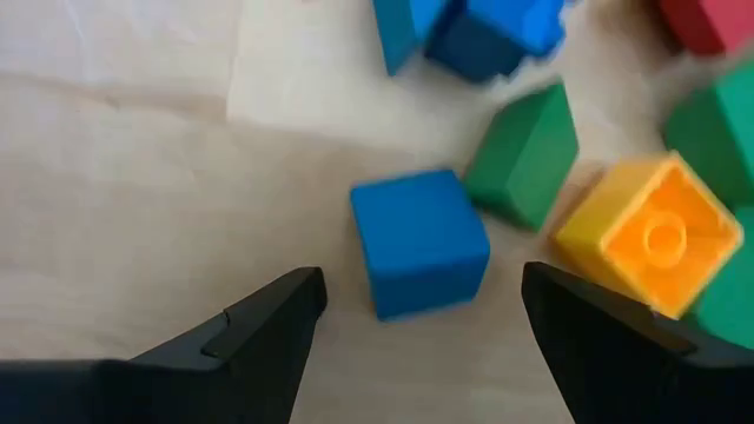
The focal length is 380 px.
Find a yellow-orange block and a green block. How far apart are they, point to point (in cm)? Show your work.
Yellow-orange block: at (645, 237), depth ≈ 10.0 cm
Green block: at (523, 153), depth ≈ 9.2 cm
Gap across the image ≈ 4.1 cm
Depth gap = 10.0 − 9.2 = 0.8 cm
Distance = √(gap across the image² + depth gap²) = √(4.1² + 0.8²) = 4.2 cm
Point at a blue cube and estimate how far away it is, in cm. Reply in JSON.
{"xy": [420, 242], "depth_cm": 9.7}
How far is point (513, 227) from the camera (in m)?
0.119
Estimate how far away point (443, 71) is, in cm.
11.1
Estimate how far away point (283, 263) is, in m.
0.108
